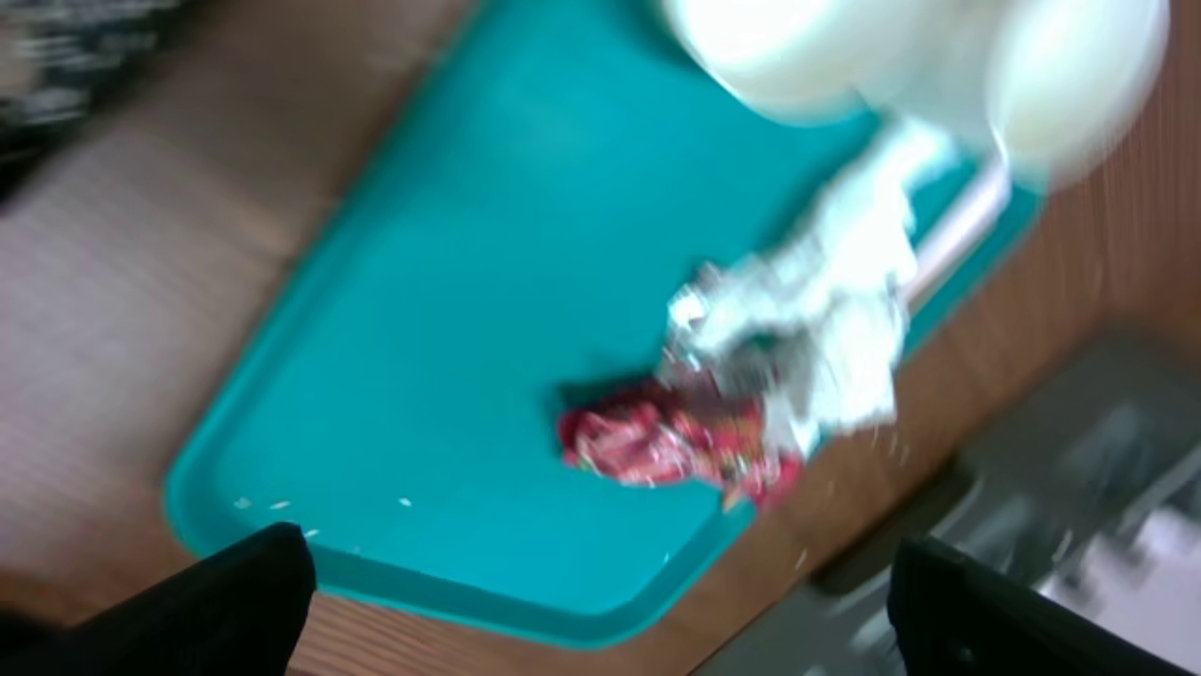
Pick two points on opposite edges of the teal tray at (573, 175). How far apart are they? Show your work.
Actual size ~ 30.1 cm
Edges: (407, 608), (677, 50)
Apparent size = sqrt((677 - 407)**2 + (608 - 50)**2) = 620 px
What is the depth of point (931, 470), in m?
0.475
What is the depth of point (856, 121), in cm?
29.1
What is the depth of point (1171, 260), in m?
0.457
